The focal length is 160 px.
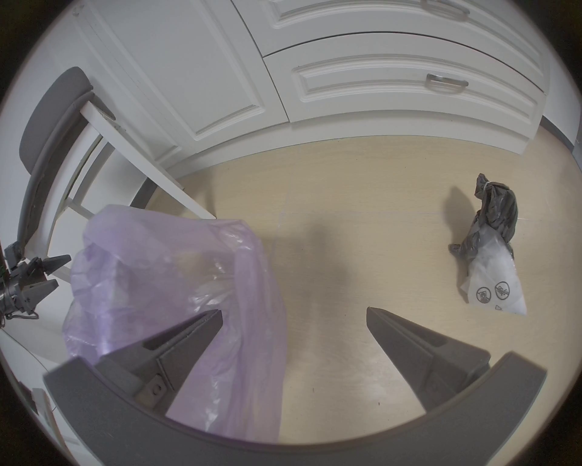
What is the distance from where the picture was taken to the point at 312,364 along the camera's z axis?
19.7 cm

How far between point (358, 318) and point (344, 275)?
0.070 meters

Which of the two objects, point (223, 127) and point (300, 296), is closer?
point (300, 296)

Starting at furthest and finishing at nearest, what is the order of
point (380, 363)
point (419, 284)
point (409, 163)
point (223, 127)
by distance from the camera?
point (223, 127) > point (409, 163) > point (419, 284) > point (380, 363)

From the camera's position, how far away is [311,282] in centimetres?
25.9

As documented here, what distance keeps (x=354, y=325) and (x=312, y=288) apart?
0.291 feet

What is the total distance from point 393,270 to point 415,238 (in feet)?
0.231

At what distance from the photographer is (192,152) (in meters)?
0.524

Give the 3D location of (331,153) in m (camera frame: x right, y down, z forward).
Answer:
(0.109, -0.215, 0.386)

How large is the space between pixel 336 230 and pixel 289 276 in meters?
0.121

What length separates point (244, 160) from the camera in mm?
520

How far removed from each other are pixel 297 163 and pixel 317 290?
13.03 inches

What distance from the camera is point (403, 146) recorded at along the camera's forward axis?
318 millimetres

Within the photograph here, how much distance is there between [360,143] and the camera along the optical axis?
367 millimetres

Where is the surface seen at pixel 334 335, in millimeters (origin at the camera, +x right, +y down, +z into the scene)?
(66, 154, 208)

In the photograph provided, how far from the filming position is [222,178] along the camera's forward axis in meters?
0.518

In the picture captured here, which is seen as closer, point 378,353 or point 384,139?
point 378,353

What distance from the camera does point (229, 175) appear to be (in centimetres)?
50.9

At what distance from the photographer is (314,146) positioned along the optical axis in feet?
1.389

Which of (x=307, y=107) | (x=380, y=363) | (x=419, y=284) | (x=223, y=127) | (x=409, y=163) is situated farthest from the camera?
(x=223, y=127)

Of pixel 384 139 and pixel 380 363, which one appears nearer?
pixel 380 363

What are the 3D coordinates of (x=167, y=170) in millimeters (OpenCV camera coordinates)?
(-649, -329, 661)

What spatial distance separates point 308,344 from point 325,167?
14.80 inches
